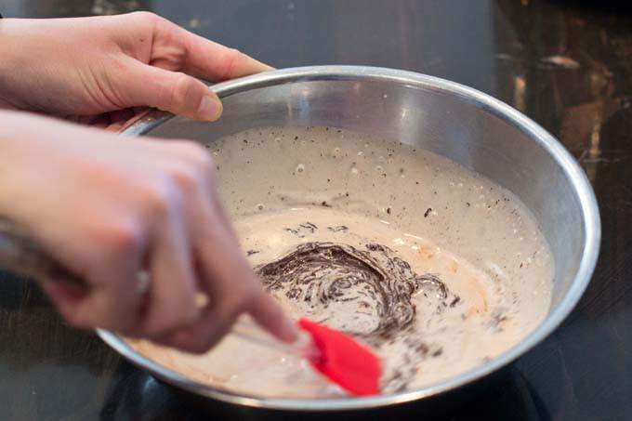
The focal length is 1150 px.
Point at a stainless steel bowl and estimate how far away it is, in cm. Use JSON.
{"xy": [437, 133], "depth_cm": 71.4}
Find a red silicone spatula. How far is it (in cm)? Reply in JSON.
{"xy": [327, 354], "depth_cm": 56.7}
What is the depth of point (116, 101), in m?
0.70
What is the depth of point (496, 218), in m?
0.70
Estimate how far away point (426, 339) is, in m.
0.64
